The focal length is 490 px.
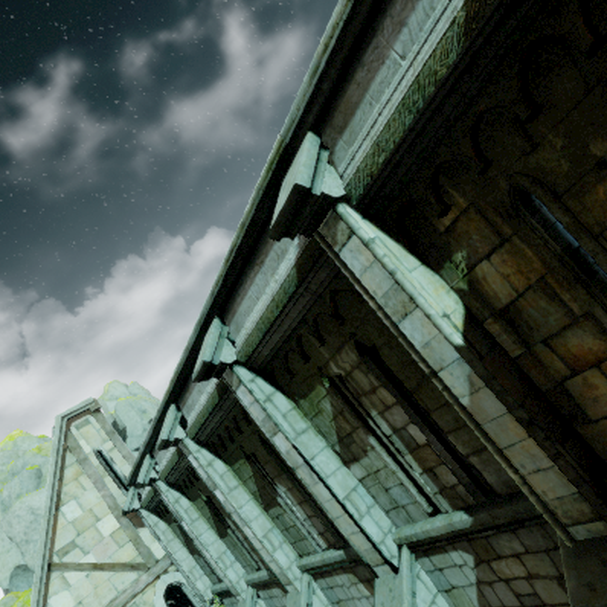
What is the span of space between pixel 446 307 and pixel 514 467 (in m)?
1.67

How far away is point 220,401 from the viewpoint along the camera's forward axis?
8637mm

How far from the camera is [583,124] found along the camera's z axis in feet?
11.2

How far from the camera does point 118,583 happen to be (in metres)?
15.2

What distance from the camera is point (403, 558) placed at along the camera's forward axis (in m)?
6.63

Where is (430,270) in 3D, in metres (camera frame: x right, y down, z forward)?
(1.25, -0.31, 4.71)

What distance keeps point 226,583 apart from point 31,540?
22024mm

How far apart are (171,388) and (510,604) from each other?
7.06 meters

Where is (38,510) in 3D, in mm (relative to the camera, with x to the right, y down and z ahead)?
(-15497, 12250, 28941)

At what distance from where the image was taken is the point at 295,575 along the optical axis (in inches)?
375

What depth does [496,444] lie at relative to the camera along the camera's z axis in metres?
4.49

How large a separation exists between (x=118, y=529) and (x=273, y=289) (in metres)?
13.6

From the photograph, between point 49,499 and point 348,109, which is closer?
point 348,109

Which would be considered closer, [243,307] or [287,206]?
[287,206]

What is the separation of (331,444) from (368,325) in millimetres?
2484

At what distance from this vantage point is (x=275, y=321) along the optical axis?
642 cm

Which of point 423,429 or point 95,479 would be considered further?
point 95,479

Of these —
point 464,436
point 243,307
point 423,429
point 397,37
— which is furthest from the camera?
point 243,307

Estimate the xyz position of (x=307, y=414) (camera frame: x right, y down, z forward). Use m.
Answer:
(0.07, 1.70, 7.32)

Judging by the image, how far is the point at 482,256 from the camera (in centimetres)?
433

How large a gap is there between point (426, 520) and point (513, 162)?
187 inches

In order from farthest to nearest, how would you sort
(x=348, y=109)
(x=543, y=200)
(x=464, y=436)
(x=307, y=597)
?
(x=307, y=597), (x=464, y=436), (x=348, y=109), (x=543, y=200)

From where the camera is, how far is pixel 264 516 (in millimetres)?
9960
